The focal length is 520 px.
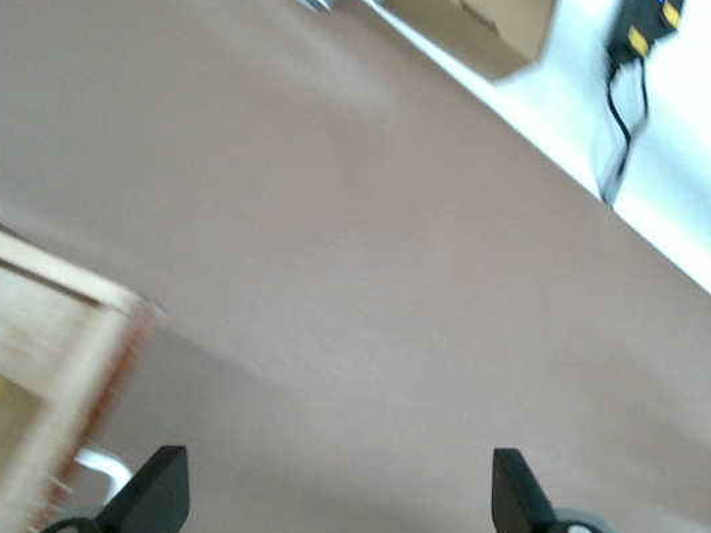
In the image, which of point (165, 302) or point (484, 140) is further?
point (484, 140)

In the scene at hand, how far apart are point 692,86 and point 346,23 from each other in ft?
1.778

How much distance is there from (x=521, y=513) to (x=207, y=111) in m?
0.410

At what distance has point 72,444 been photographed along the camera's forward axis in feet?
0.750

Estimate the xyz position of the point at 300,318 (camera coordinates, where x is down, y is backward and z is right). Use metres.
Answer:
(0.047, -0.466, -0.049)

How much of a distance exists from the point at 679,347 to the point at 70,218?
74.4 centimetres

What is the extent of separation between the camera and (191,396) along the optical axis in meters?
0.423

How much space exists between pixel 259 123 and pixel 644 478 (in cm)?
64.1

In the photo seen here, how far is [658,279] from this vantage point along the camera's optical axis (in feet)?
2.245

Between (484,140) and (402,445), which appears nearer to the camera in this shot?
(402,445)

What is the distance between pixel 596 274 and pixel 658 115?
0.821 feet

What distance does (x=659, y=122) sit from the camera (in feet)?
2.268

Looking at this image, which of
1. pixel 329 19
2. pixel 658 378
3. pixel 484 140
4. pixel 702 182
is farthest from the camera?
pixel 702 182

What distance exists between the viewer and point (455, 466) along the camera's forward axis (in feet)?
1.727

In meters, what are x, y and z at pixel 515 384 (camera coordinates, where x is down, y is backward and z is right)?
(0.131, -0.567, 0.178)

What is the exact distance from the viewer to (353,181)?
497 millimetres

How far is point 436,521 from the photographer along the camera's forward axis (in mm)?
513

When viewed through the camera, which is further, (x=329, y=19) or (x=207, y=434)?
(x=329, y=19)

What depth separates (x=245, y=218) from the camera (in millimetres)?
451

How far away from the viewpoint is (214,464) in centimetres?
42.7

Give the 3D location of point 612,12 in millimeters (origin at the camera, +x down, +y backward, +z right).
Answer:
(-331, -667, 336)

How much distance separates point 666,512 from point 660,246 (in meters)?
0.357

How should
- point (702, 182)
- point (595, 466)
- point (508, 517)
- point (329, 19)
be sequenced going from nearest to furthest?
1. point (508, 517)
2. point (329, 19)
3. point (595, 466)
4. point (702, 182)
